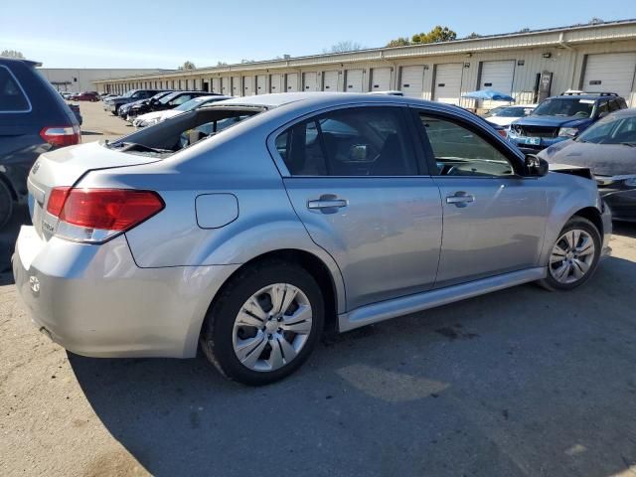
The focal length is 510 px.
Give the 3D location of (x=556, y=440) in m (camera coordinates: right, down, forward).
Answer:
(1.19, 1.01, 2.56)

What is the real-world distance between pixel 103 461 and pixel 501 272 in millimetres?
2986

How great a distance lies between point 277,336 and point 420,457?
100cm

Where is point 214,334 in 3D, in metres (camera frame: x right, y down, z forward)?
(-0.55, 0.50, 2.69)

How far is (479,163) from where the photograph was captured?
13.5 feet

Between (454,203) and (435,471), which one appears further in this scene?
(454,203)

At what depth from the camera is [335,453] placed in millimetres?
2434

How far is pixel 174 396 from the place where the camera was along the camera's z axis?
2.87 metres

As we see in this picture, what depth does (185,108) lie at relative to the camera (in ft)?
55.9

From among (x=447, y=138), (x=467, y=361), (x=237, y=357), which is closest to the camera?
(x=237, y=357)

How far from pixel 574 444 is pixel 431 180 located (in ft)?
5.65

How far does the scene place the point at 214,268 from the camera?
2545 millimetres

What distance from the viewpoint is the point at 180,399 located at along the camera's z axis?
9.30ft

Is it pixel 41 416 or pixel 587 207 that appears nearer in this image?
pixel 41 416

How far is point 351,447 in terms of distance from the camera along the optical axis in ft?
8.12

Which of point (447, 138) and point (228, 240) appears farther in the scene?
point (447, 138)

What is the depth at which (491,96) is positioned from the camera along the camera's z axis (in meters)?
23.9

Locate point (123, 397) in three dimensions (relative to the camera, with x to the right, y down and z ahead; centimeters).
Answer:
(-108, 88, 284)

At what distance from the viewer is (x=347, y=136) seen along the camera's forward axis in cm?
318

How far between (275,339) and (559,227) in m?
2.65

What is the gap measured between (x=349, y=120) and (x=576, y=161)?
5138mm

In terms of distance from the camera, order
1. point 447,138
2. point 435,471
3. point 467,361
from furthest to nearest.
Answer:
point 447,138
point 467,361
point 435,471

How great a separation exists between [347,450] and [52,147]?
180 inches
